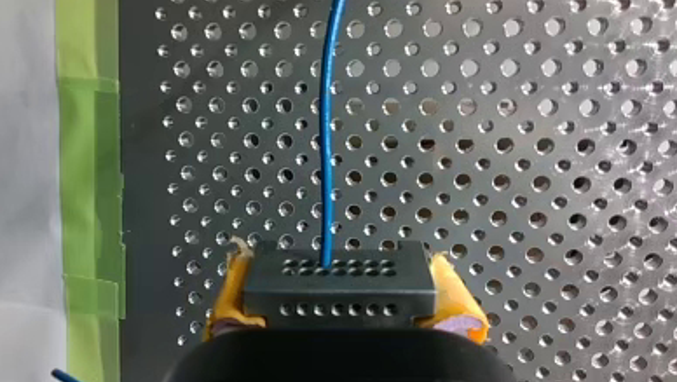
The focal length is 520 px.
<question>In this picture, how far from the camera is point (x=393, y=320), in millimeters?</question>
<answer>112 millimeters</answer>
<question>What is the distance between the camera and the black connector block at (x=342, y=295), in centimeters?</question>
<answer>11.0 centimeters</answer>
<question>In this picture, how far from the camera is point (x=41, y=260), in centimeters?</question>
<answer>34.6 centimeters</answer>
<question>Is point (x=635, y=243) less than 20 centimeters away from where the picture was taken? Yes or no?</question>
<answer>No</answer>
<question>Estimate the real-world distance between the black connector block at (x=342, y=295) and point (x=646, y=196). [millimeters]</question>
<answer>231 millimeters</answer>
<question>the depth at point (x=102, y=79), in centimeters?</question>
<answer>31.1 centimeters</answer>
